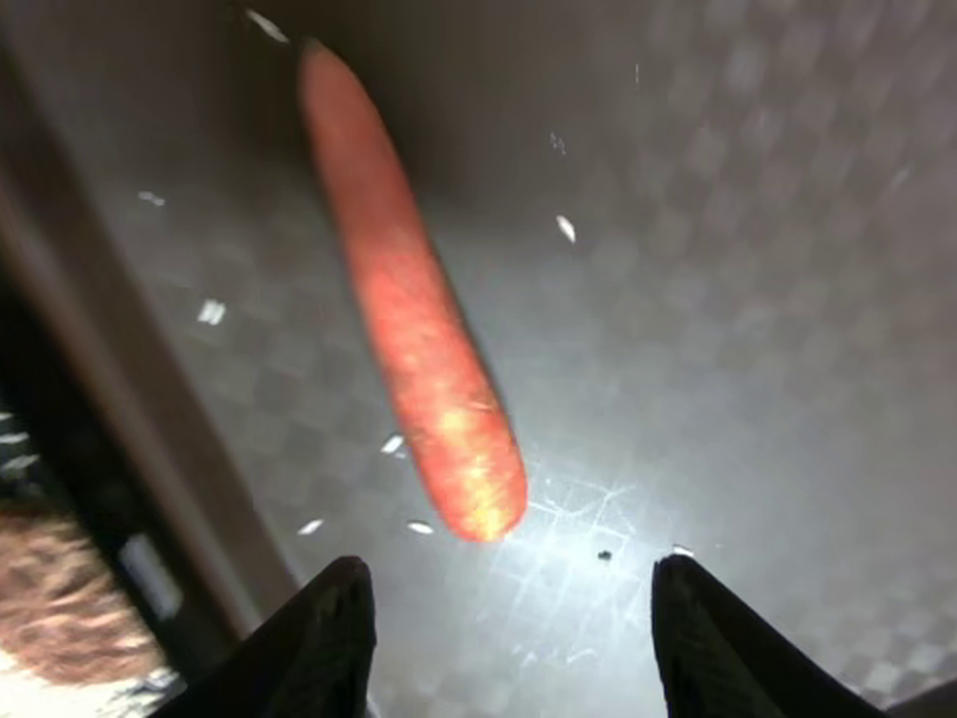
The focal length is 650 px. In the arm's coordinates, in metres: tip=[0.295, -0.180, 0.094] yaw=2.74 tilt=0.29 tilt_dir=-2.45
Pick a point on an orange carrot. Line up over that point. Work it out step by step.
Orange carrot: pixel (457, 431)
Spot straight below the gripper: (471, 433)
Gap right in the image ≈ -0.004 m
Gap up in the image ≈ 0.001 m
Image right, in the arm's axes = (cos(yaw), sin(yaw)) = (cos(2.74), sin(2.74)) = (-0.920, 0.391)
Image up, in the arm's axes = (-sin(yaw), cos(yaw)) = (-0.391, -0.920)
Move = gap right * image right + gap up * image up = -0.004 * (-0.920, 0.391) + 0.001 * (-0.391, -0.920) = (0.003, -0.002) m
Goal = tip + move = (0.295, -0.180) + (0.003, -0.002) = (0.298, -0.182) m
Length of the move = sqrt(0.003^2 + (-0.002)^2) = 0.004 m
Already lined up (within 0.02 m)? 0.004 < 0.02, so yes
